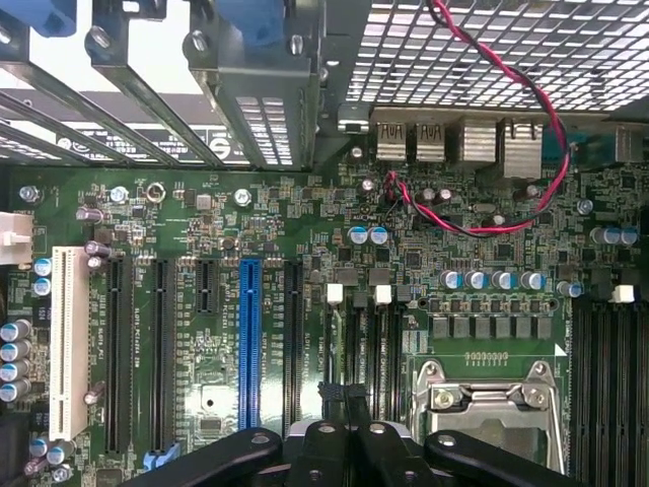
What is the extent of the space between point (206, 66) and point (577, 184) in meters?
0.197

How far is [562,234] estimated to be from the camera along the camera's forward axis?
0.204 metres

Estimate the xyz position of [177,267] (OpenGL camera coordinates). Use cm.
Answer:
(-7.1, -0.9, -19.4)

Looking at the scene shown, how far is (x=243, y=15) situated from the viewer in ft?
0.247

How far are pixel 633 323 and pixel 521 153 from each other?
4.41 inches

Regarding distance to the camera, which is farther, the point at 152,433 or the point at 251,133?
the point at 152,433

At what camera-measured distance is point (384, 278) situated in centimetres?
19.5

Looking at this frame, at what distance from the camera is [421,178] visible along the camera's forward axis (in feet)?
0.653

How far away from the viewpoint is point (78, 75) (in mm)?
93

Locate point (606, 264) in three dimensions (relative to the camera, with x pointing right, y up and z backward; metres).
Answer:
(0.147, -0.008, -0.205)

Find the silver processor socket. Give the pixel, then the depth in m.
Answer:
(487, 406), 0.195 m

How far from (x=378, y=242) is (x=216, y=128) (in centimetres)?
9.3

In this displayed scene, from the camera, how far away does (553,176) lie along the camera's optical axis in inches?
8.06

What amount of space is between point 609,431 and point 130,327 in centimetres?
24.7

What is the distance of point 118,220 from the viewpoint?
0.633 feet

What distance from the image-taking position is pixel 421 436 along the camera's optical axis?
19.6cm

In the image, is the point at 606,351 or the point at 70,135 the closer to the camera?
the point at 70,135

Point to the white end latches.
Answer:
[337, 294]

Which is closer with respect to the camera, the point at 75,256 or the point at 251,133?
the point at 251,133
